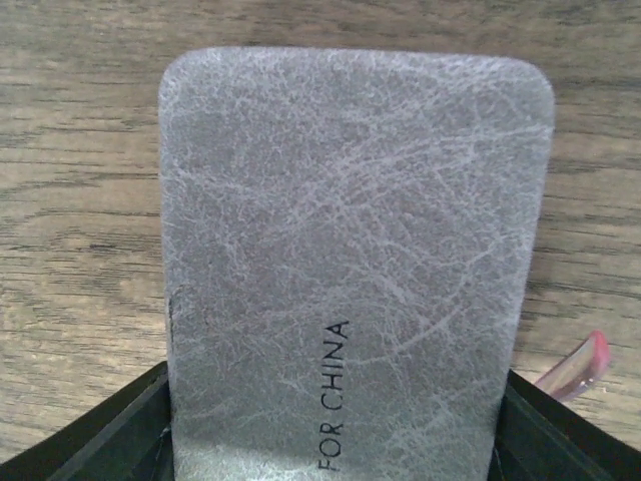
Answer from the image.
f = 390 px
Query: How much should the claw move across and up or down to aim at the grey case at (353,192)? (in cm) Answer in JSON. Count right and up as positive.
Result: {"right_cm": 0.4, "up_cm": 5.1}
